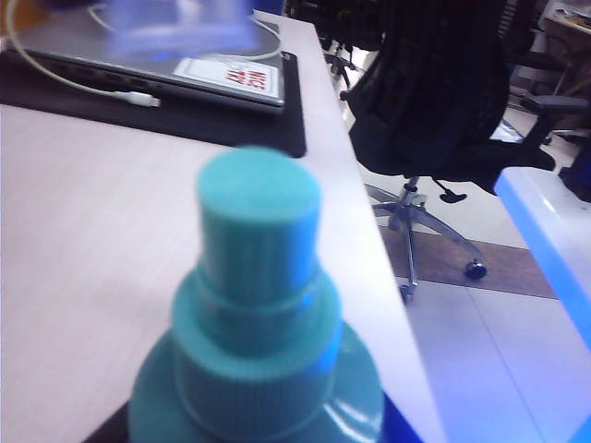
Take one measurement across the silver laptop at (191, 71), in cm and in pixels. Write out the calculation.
Actual span ~ 22.2 cm
Edge pixels: (24, 31), (283, 94)
Span in the image = sqrt((283 - 24)**2 + (94 - 31)**2) = 267 px
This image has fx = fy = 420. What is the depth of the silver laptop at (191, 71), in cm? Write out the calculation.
Distance = focal length * actual span / span in the image = 420 * 22.2 / 267 = 34.9 cm
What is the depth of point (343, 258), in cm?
24.7
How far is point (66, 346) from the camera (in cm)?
16.2
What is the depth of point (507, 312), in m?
1.355
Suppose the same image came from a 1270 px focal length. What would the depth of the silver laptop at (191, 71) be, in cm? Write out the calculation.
Distance = focal length * actual span / span in the image = 1270 * 22.2 / 267 = 105.6 cm
